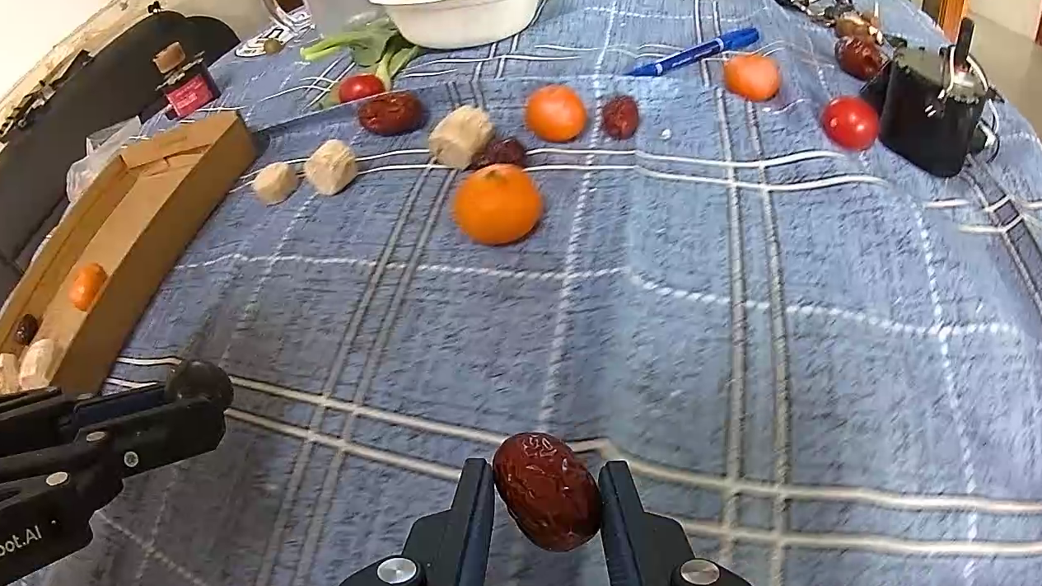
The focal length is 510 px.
To pass between the wrinkled red date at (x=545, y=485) and the red tomato at (x=852, y=121) without going around either, which side of the wrinkled red date should the fingers skim past, left or right? right
If image x increased to the left instead, would the x of the wrinkled red date minus the x of the red tomato at (x=852, y=121) be negative or positive? positive
First claim: the red tomato at (x=852, y=121) is nearer the camera than the wrinkled red date. Second claim: the wrinkled red date is nearer the camera than the red tomato at (x=852, y=121). Which is false, the first claim or the second claim? the first claim
